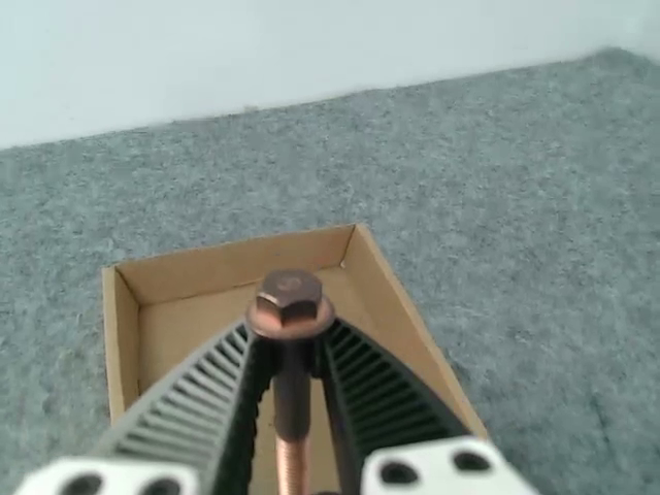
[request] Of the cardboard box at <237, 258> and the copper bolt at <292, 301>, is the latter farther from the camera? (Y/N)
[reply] N.
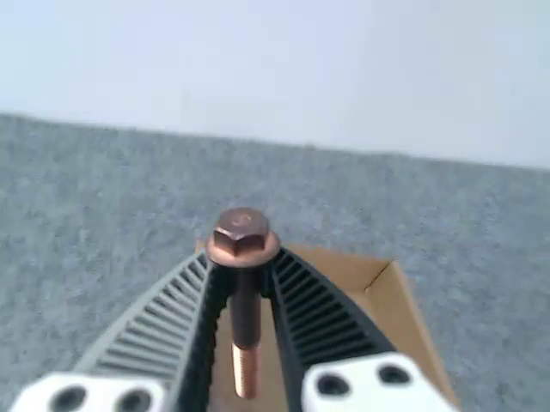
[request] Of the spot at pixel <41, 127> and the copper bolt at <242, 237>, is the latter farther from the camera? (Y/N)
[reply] N.
